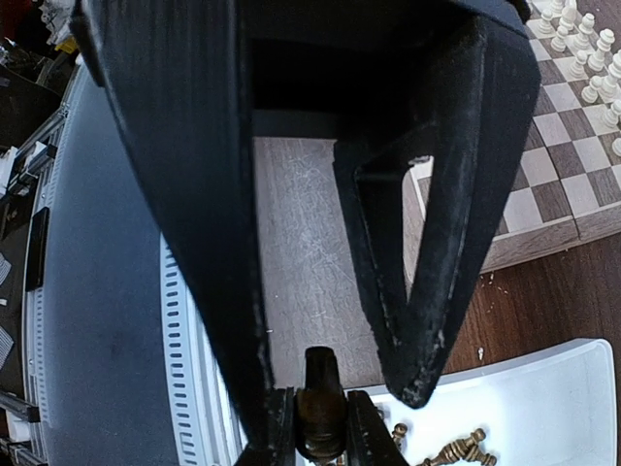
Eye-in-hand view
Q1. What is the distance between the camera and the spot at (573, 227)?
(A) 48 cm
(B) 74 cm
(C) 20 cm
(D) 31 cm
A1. (C) 20 cm

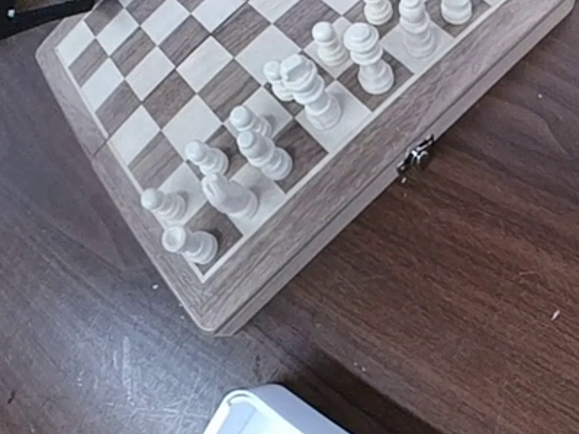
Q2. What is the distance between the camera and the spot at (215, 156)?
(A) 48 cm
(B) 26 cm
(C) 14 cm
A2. (B) 26 cm

